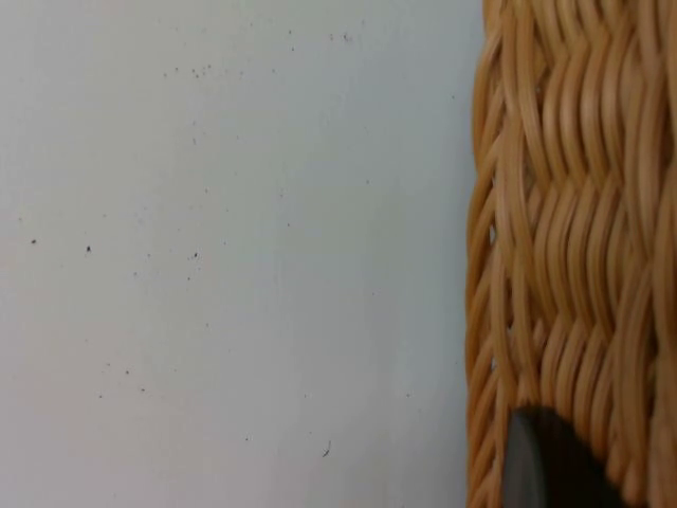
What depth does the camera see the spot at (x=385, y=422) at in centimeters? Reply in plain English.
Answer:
Estimated at 25.3 centimetres.
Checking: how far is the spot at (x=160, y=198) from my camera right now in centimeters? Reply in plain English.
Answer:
Approximately 19.8 centimetres.
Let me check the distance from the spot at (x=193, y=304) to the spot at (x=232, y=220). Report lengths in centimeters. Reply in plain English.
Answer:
I'd say 3.0 centimetres.
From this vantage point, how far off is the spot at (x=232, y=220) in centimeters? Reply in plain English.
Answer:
The depth is 21.1 centimetres.
